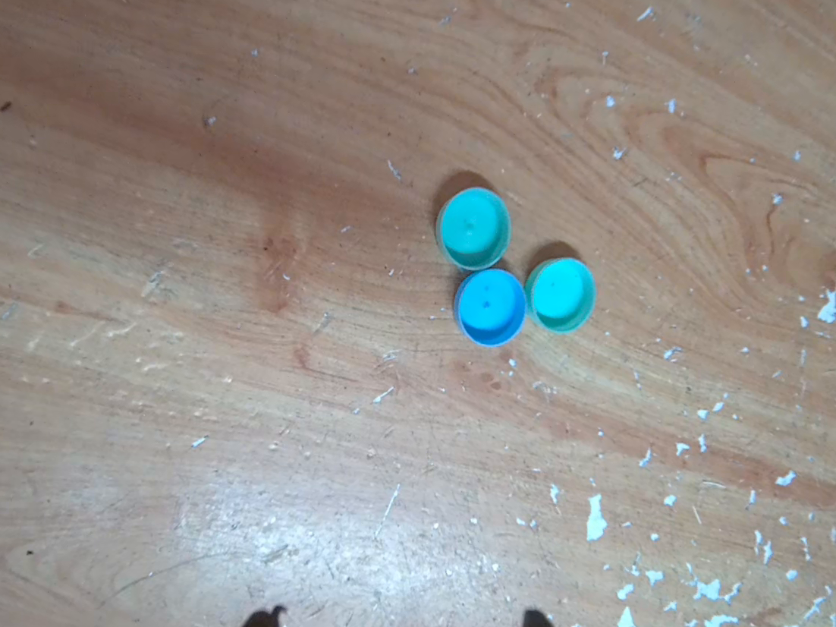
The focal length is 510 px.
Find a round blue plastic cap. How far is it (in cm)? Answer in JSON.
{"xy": [488, 297], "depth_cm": 19.1}
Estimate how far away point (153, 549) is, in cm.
18.0
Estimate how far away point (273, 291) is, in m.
0.175
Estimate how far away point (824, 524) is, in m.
0.253
